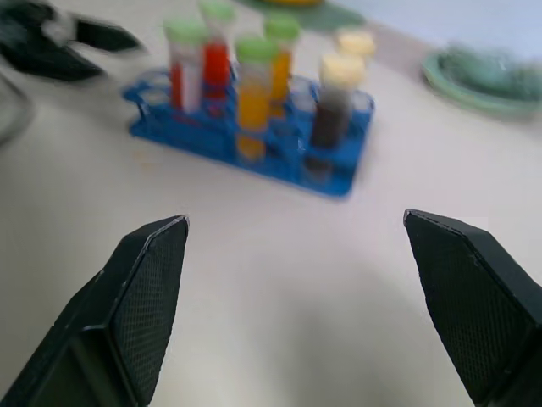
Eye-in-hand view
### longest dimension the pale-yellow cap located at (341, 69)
1.2 inches.

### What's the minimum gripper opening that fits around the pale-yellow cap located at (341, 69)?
0.9 inches.

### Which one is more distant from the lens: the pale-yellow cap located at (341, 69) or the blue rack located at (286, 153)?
The blue rack.

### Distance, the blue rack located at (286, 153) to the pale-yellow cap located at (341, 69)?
3.5 inches.

